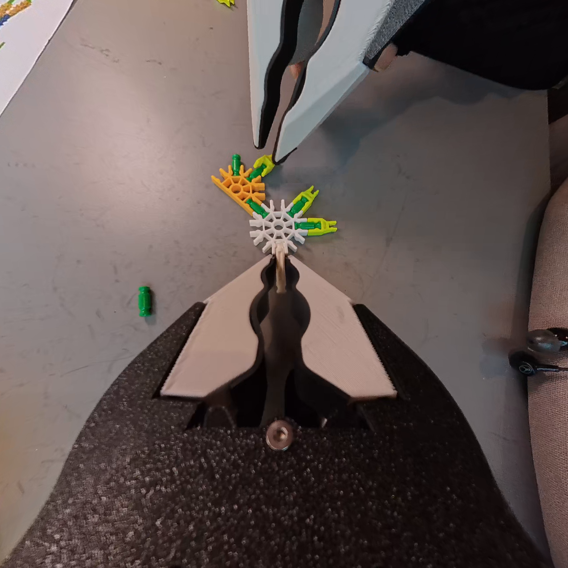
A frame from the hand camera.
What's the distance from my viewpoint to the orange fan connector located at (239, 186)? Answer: 16.0 centimetres
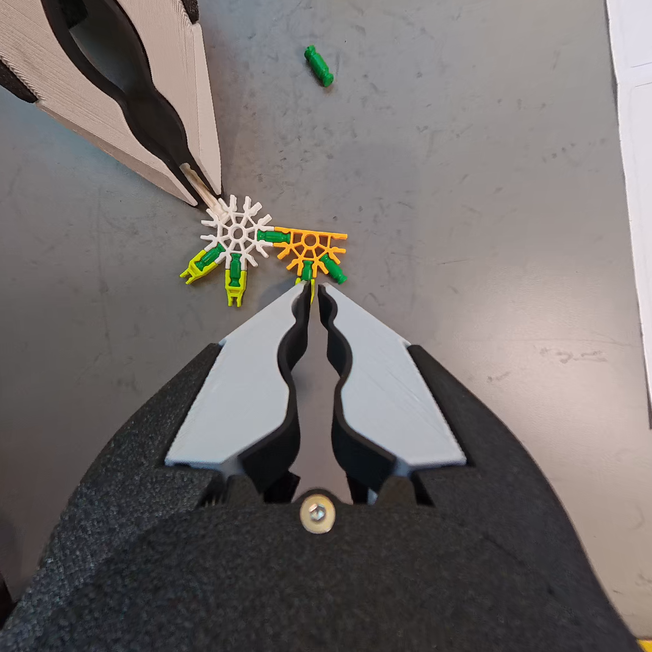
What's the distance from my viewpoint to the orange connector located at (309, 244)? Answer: 16.1 centimetres
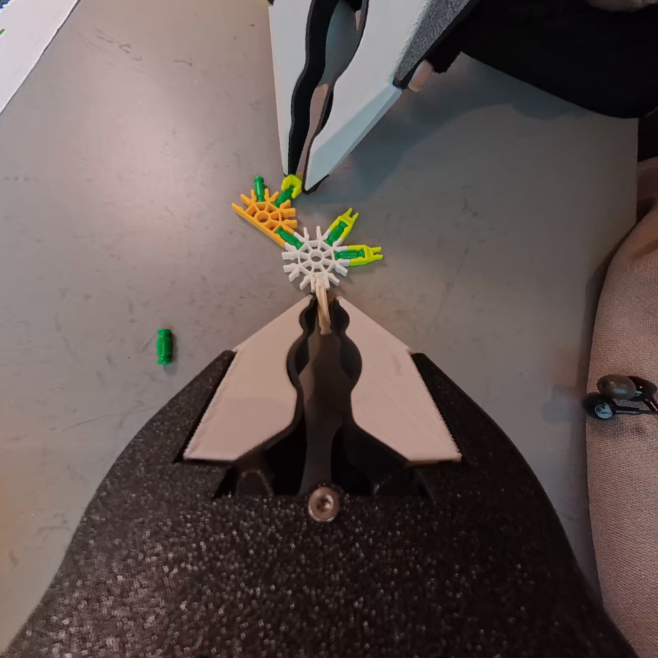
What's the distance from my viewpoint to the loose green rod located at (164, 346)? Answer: 13.8 centimetres
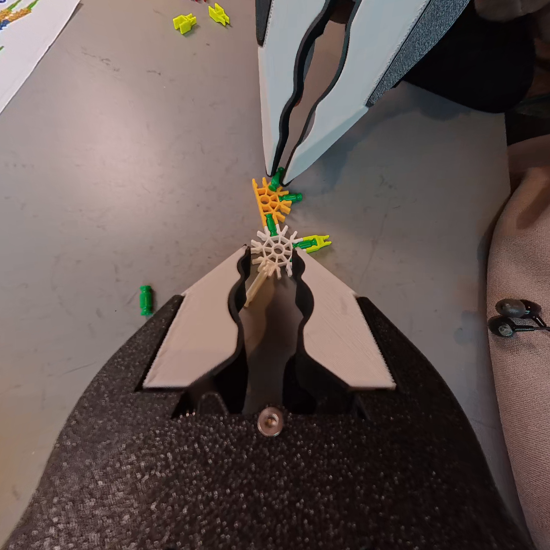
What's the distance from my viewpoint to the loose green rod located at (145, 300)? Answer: 13.8 centimetres
